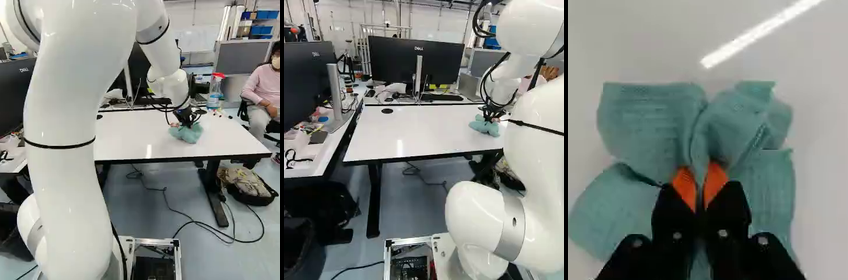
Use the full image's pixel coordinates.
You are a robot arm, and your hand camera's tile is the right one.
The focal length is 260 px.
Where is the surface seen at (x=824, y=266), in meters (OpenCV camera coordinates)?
(0.096, 0.104, 0.221)

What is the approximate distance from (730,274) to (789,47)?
219mm

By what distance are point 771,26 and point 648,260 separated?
23.8 centimetres

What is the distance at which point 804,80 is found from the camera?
25.1cm

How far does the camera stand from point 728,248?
12.0 centimetres

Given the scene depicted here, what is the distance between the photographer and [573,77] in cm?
24.7

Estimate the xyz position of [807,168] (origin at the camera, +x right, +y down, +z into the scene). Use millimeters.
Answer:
(87, 24, 236)

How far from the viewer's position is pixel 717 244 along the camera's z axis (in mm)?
121

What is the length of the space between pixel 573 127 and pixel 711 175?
160 mm

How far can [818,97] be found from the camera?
24.8 cm

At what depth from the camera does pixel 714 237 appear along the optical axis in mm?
124

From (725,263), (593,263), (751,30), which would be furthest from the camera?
(751,30)

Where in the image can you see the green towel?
(645,122)

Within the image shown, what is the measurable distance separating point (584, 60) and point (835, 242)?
0.282 meters

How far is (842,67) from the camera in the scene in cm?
25.3

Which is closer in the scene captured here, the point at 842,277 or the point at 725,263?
the point at 725,263

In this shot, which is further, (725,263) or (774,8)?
(774,8)

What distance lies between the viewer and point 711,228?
126mm
